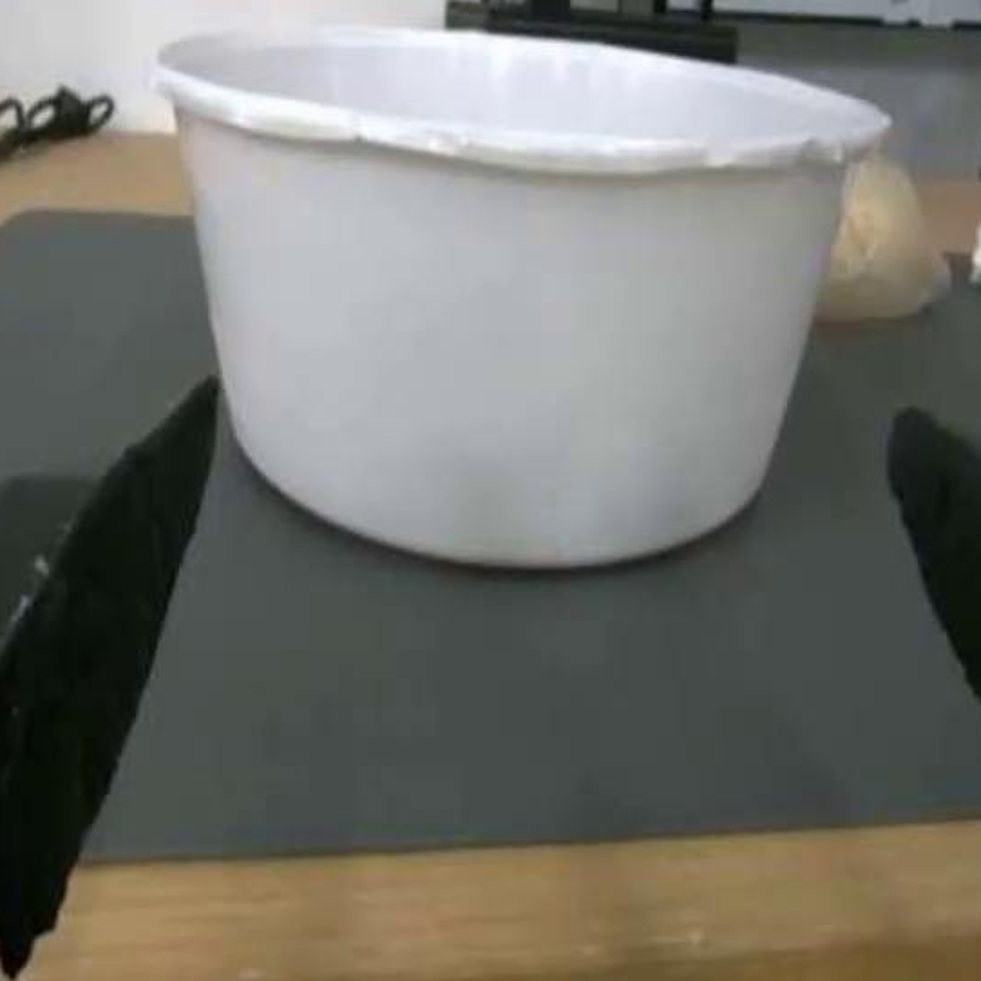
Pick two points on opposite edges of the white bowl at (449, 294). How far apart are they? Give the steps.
Real size ~ 16.9 cm
Endpoints: (203, 270), (806, 331)
Apparent size = sqrt((806 - 203)**2 + (331 - 270)**2) = 606 px
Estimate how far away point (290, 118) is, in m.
0.19
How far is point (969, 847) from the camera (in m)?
0.18
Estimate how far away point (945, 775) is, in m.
0.19
